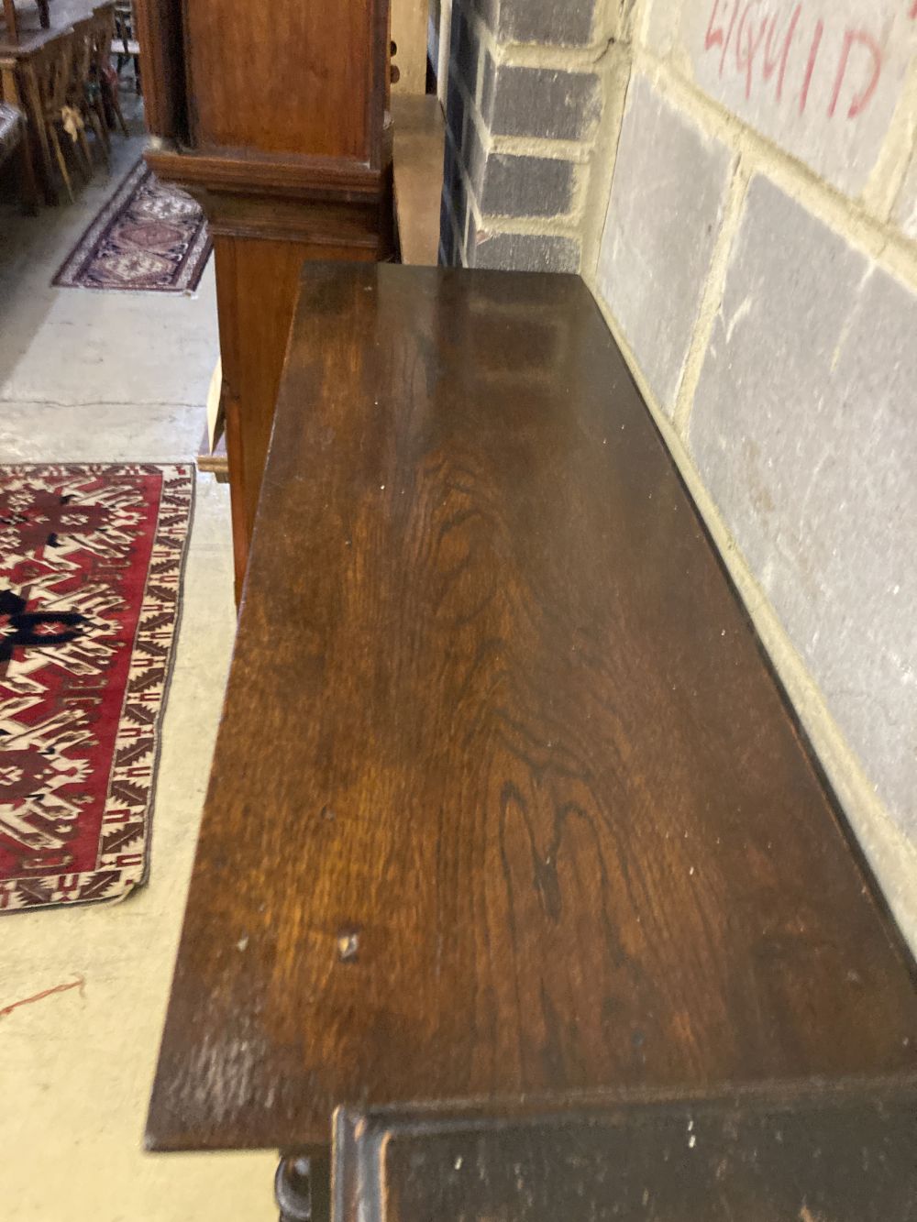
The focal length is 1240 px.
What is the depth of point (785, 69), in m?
0.771
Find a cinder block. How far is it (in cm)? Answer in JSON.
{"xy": [662, 232], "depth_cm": 84.9}
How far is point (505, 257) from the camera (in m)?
0.944
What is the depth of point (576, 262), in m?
0.946
